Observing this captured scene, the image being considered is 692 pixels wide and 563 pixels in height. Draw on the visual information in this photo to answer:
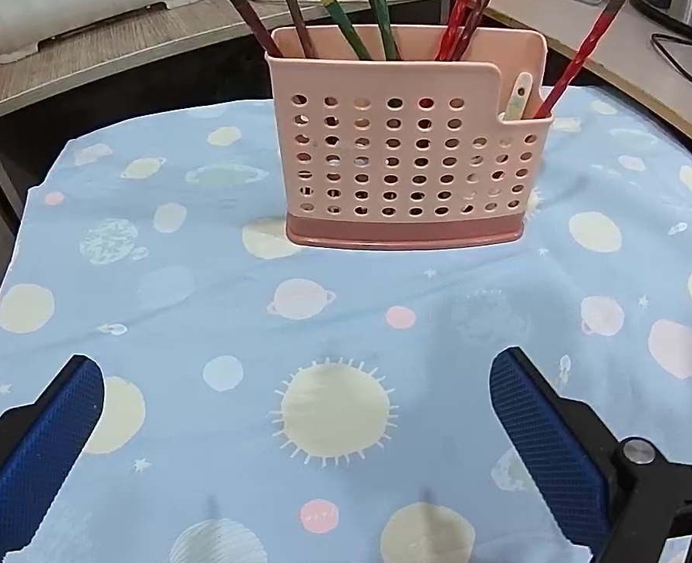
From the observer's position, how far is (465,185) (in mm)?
311

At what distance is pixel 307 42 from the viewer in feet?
0.931

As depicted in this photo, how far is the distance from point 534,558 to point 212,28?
0.601 m

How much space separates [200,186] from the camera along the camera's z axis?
1.296 feet

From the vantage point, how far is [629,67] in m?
0.497

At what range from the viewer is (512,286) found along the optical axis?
0.324 metres

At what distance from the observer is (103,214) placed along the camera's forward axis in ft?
1.220

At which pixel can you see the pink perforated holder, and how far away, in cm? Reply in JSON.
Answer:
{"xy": [407, 155], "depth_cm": 29.0}

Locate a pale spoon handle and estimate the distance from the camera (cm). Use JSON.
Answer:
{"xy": [515, 94], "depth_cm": 31.3}

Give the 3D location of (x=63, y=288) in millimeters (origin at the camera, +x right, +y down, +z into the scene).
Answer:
(-214, 11, 318)

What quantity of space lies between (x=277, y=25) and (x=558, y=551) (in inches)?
23.69

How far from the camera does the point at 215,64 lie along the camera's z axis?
64.0cm

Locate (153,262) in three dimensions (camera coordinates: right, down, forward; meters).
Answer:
(-0.145, -0.012, 0.339)

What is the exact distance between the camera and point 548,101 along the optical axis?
0.281 m

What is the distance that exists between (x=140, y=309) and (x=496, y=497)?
258mm

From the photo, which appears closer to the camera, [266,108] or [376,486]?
[376,486]

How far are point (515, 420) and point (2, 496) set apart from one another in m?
0.103

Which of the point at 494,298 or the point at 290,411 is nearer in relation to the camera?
the point at 290,411

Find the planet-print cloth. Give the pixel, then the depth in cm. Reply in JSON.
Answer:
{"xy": [347, 410], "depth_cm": 26.8}

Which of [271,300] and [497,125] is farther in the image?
[271,300]
